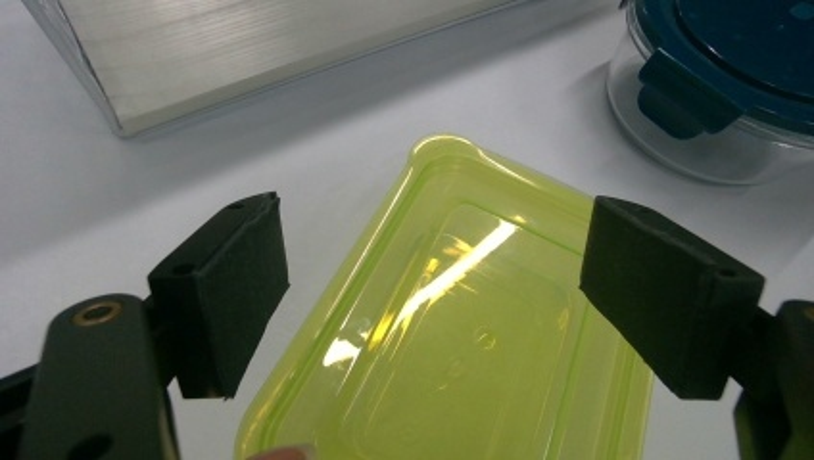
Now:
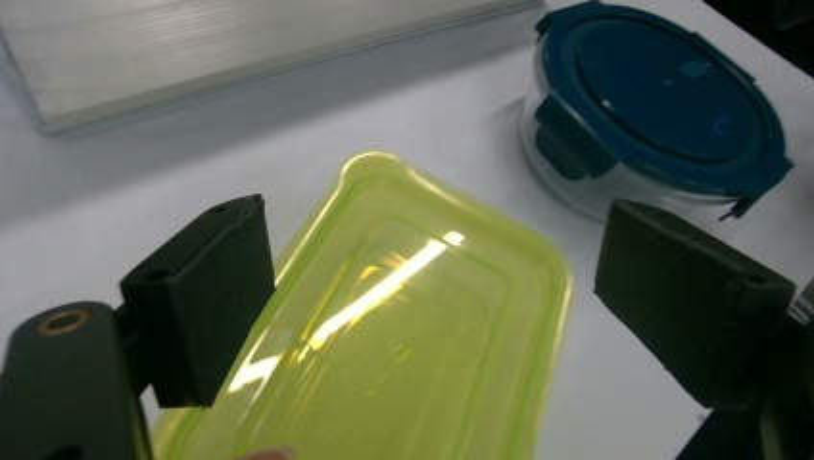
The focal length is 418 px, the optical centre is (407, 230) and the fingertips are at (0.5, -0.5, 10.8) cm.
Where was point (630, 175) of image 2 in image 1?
[751, 126]
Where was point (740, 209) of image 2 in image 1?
out of view
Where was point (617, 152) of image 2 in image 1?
[738, 102]
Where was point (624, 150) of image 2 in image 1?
[743, 99]
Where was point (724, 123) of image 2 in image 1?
out of view
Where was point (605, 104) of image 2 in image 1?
[714, 53]
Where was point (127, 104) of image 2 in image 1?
[195, 104]
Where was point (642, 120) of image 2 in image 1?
[758, 67]
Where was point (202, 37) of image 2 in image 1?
[261, 35]
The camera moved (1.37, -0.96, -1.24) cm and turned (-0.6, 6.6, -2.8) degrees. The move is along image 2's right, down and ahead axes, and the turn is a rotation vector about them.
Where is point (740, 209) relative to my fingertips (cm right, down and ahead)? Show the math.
Match in image 1: out of view, so can't triangulate
Depth by eye ≈ 21.2 cm
Right of the camera ≈ 17.1 cm
Down from the camera ≈ -1.1 cm
Offset = (right, down, depth) - fingertips = (17.1, -1.1, 21.2) - (0.5, -0.5, 10.8) = (16.6, -0.6, 10.4) cm
If I closed now, would that point be between the fingertips? no
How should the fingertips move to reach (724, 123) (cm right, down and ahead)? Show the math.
Match in image 1: out of view, so can't triangulate
Depth by eye ≈ 22.8 cm
Right of the camera ≈ 17.5 cm
Down from the camera ≈ -5.9 cm
Offset = (right, down, depth) - fingertips = (17.5, -5.9, 22.8) - (0.5, -0.5, 10.8) = (17.0, -5.4, 12.0) cm
If I closed now, would that point be between the fingertips? no
